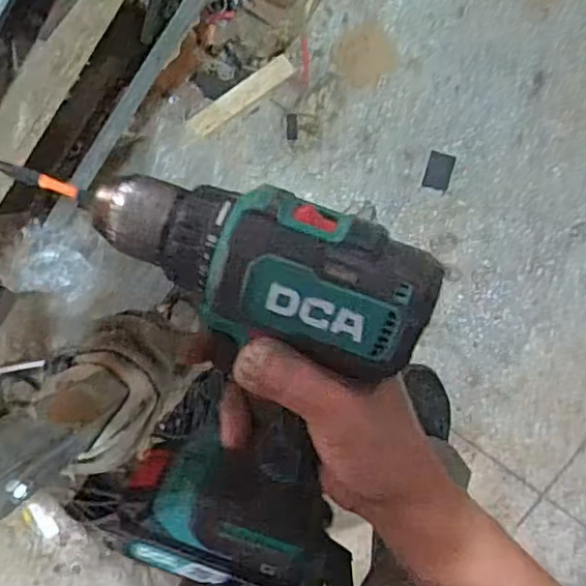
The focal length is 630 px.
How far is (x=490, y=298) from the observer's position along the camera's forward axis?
1.213 m

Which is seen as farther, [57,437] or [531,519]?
[531,519]

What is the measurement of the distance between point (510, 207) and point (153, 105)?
0.701m

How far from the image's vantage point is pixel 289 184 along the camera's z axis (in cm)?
122.2

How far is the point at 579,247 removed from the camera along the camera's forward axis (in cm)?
121.4

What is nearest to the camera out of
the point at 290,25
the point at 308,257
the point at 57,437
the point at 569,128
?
the point at 308,257

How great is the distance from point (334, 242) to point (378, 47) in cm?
104.4

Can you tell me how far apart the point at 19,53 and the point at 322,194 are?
33.96 inches

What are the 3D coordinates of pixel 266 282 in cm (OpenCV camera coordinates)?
(-1.1, -0.5, 26.7)

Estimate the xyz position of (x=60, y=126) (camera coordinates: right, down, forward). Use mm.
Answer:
(-269, -193, 726)

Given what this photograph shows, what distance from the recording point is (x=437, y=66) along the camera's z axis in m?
1.201

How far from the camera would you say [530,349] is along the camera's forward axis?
122.6 cm

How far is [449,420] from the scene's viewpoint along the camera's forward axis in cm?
123.2

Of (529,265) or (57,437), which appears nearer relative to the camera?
(57,437)

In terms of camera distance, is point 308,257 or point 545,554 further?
point 545,554

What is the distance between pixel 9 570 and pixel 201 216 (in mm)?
1322

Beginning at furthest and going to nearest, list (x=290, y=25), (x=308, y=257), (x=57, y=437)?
1. (x=290, y=25)
2. (x=57, y=437)
3. (x=308, y=257)

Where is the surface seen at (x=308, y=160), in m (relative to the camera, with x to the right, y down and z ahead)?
(0.029, -0.258, 1.223)

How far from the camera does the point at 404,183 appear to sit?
122.2 centimetres

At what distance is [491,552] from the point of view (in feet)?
0.986

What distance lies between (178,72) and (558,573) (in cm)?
121.6

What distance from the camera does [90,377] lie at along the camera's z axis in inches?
25.40

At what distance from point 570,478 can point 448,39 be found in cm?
88.9
